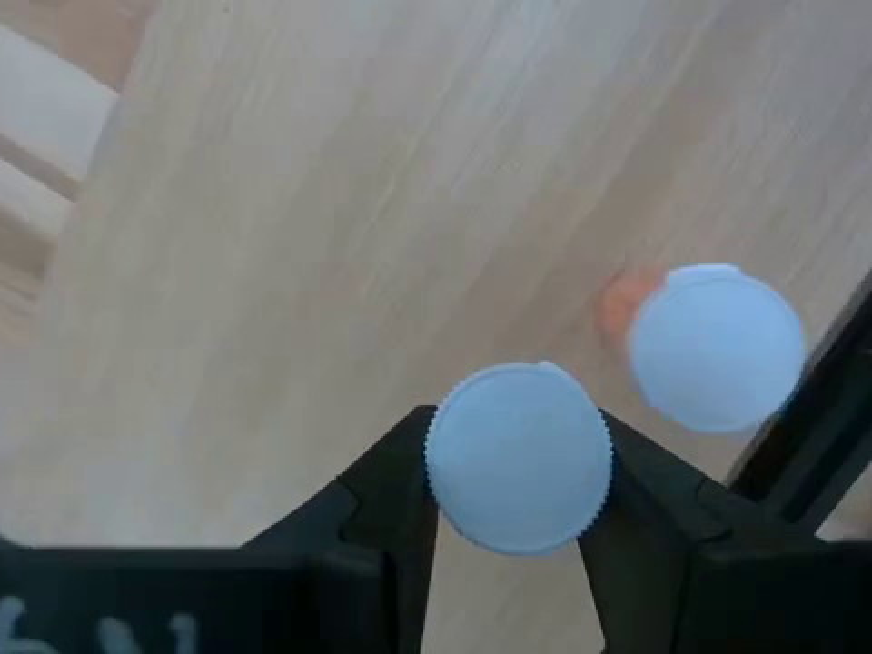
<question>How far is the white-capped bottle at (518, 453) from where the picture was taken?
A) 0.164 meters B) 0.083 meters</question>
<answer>B)</answer>
